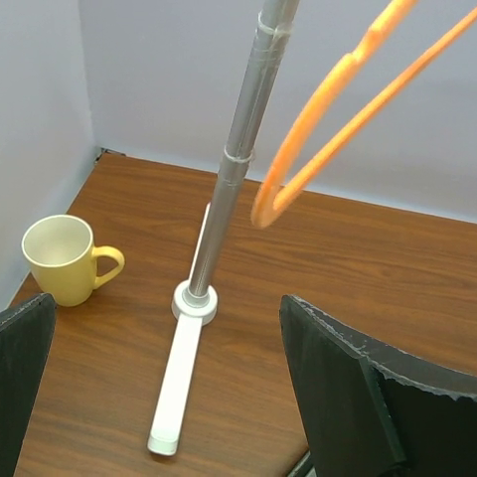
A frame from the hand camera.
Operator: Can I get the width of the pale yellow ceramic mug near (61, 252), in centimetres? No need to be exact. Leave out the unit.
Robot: 11
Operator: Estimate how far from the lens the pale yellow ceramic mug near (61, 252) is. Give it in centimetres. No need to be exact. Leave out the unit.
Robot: 50
